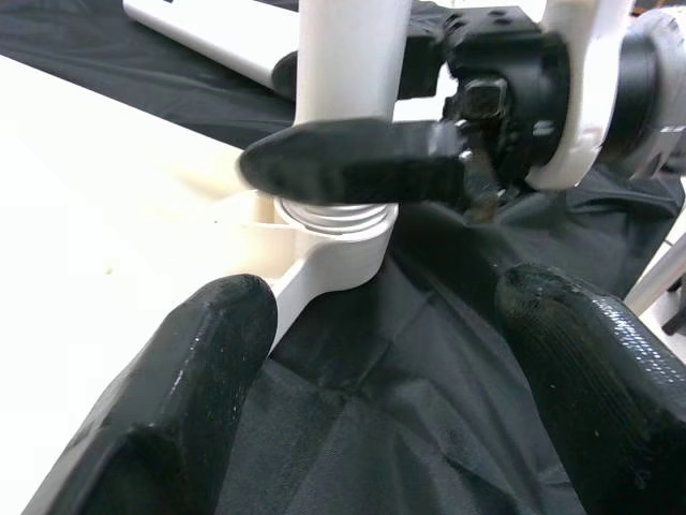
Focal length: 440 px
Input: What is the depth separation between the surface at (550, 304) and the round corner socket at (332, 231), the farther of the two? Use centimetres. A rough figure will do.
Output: 9
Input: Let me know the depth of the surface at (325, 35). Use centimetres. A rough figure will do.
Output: 13
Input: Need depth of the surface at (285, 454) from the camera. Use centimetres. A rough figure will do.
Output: 14
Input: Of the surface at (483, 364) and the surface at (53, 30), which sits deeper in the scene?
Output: surface at (53, 30)
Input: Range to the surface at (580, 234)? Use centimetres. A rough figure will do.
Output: 24
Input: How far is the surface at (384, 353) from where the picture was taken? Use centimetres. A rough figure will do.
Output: 17
